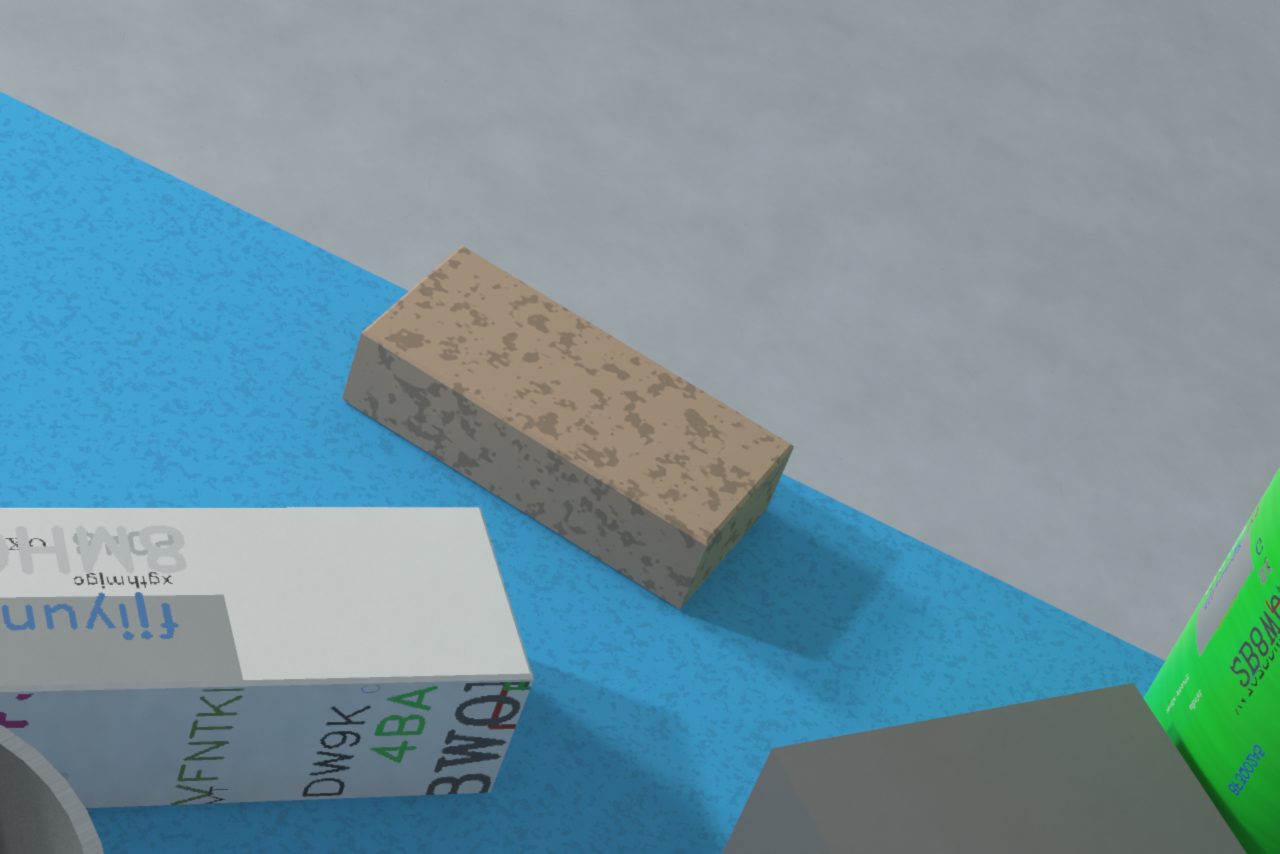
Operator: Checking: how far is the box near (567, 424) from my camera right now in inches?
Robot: 25.8 inches
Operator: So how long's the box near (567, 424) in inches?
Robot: 3.6 inches
